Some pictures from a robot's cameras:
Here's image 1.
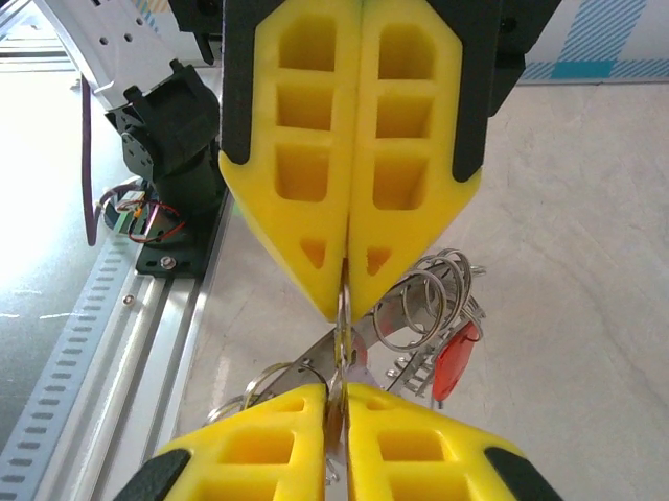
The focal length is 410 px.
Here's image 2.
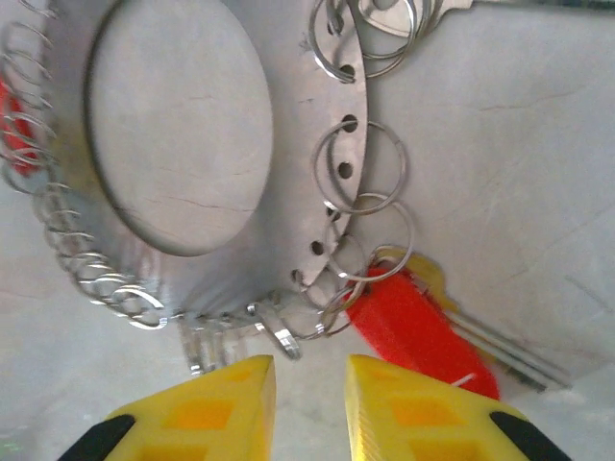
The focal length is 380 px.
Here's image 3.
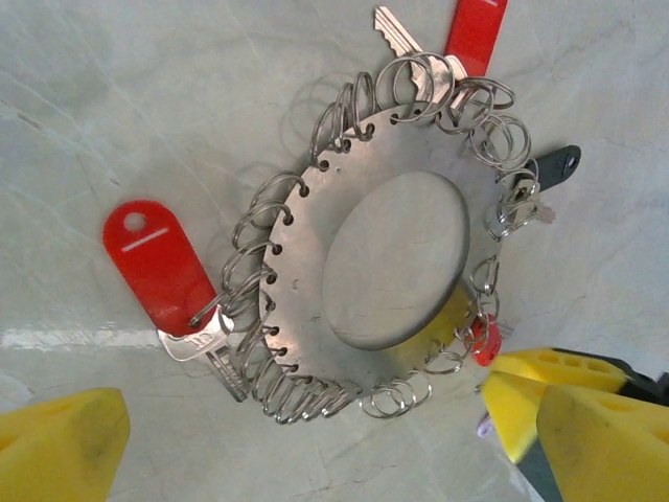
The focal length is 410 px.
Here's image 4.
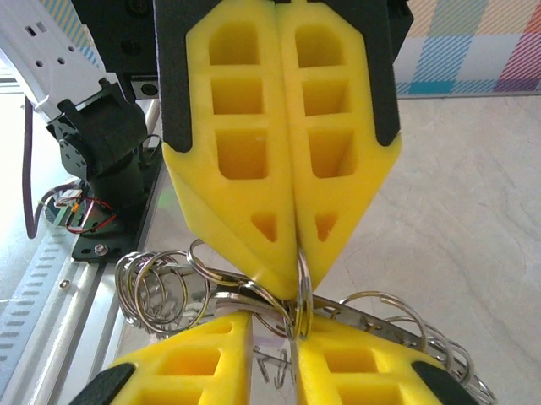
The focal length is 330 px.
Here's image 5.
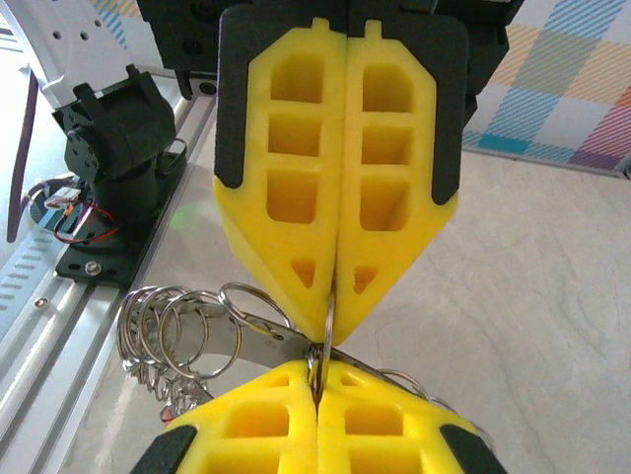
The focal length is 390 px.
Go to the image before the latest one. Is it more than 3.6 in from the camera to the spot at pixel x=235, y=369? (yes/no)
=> No.
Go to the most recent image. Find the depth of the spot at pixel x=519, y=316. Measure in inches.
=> 16.0
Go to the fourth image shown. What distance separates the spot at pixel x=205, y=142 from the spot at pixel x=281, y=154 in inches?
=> 0.6
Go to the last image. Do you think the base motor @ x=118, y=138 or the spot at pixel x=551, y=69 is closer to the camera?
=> base motor @ x=118, y=138
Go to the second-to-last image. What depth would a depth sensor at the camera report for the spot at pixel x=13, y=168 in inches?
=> 19.3
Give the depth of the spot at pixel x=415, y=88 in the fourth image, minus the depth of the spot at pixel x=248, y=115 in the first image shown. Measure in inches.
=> 23.5
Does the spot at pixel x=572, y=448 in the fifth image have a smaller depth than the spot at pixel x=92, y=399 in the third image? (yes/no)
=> No.
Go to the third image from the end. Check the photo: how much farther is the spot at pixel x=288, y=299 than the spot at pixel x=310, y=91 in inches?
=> 1.0
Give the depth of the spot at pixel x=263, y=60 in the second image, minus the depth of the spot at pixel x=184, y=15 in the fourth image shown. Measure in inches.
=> 1.4
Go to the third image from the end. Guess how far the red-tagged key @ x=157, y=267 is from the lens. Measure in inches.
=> 5.0
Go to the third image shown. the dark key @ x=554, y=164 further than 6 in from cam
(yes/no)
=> Yes.
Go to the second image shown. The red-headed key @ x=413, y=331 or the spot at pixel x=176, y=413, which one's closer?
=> spot at pixel x=176, y=413
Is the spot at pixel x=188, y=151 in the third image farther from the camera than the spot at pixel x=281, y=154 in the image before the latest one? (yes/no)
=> Yes.
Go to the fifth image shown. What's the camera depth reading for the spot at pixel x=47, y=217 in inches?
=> 15.9
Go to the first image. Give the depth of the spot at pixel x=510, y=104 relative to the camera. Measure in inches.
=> 21.4
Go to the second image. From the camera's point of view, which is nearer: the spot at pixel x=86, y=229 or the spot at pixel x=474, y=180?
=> spot at pixel x=474, y=180
